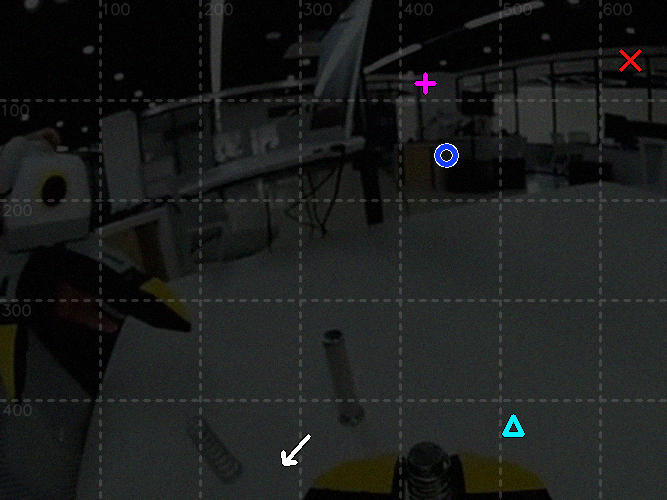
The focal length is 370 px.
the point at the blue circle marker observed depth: 4.8 meters
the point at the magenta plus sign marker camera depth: 5.0 meters
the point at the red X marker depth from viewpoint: 3.4 meters
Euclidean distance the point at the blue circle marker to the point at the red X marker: 3.2 meters
